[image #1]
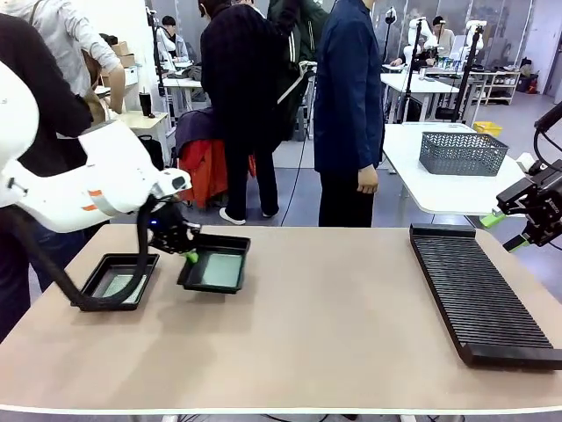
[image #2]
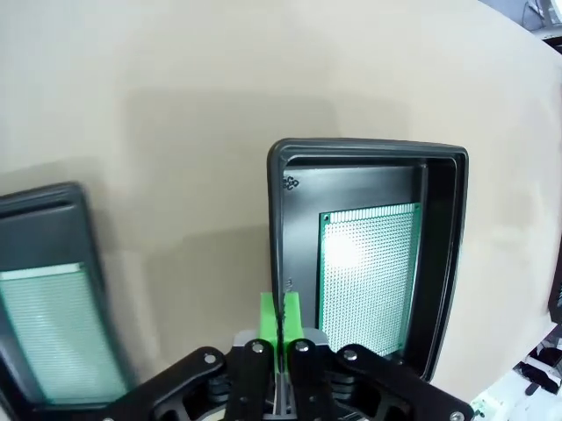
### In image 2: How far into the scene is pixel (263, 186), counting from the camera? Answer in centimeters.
Maybe 21.8cm.

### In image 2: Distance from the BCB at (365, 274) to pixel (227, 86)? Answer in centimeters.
Straight line: 14.9cm.

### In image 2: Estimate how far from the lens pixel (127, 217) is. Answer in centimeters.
It's about 18.9cm away.

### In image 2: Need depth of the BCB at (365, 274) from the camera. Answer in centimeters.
The BCB at (365, 274) sits about 16.9cm away.

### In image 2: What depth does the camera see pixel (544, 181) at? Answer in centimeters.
The depth is 36.8cm.

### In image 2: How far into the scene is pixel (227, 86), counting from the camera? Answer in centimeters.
19.9cm or so.

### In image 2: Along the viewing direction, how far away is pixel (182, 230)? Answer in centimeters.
Roughly 20.3cm from the viewpoint.

